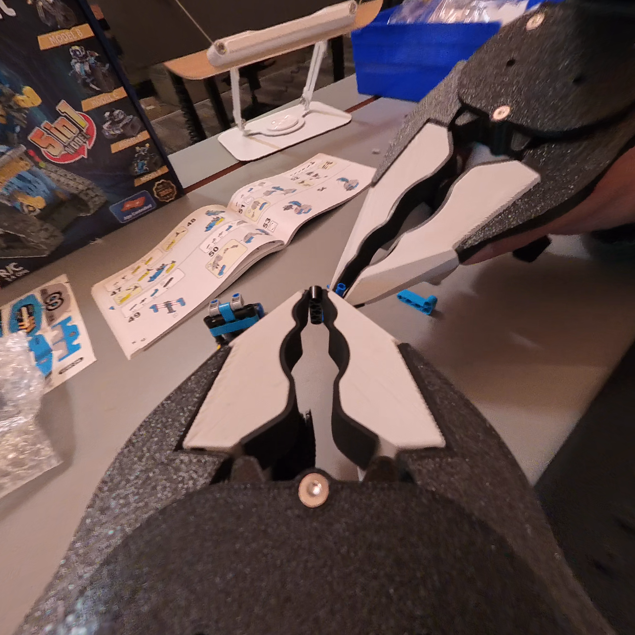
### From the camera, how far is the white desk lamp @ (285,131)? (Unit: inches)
~18.8in

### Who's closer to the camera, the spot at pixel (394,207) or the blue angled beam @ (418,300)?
the spot at pixel (394,207)

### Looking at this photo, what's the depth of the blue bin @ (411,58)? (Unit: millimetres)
~446mm

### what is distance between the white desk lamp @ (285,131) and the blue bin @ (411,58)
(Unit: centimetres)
~23.9cm

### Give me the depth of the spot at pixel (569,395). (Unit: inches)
~6.6in

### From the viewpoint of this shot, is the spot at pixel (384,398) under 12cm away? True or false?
true

